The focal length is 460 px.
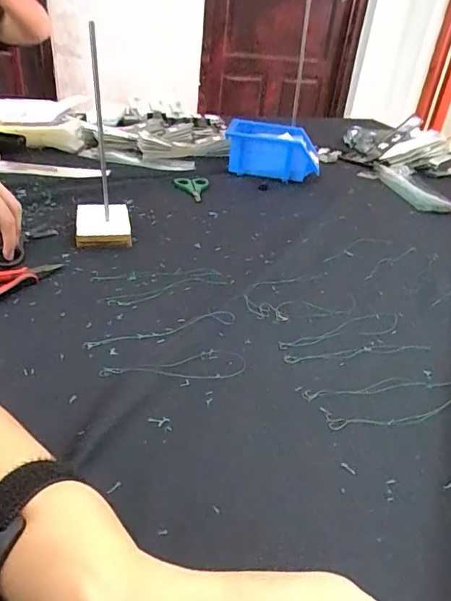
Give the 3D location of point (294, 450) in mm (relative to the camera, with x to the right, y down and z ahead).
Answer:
(53, 115, 352)

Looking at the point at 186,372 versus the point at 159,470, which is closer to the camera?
the point at 159,470

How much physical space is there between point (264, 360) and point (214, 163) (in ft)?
1.948

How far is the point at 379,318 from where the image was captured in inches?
20.45

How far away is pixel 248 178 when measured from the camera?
2.844ft

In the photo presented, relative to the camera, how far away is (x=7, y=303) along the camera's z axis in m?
0.473

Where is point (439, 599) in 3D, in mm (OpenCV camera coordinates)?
(125, 174, 266)

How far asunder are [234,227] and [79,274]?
0.805 ft

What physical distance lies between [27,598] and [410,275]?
1.882 feet

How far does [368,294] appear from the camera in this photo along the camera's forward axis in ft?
1.841

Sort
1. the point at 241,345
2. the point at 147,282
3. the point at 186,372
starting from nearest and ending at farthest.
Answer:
the point at 186,372 → the point at 241,345 → the point at 147,282

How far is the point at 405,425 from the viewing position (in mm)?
389

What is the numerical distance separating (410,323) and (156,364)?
0.293m

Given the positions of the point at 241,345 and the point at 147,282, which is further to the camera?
the point at 147,282

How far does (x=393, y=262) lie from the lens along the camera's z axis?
2.130 ft

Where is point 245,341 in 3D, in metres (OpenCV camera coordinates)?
(0.020, 0.041, 0.461)

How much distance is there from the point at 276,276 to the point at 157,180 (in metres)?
0.359

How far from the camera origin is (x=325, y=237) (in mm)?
686

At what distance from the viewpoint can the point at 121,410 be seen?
1.191 ft

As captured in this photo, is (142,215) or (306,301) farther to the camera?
(142,215)

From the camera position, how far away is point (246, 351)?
0.451 m

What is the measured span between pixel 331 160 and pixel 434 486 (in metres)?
0.808

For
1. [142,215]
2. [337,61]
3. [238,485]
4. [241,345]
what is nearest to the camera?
[238,485]
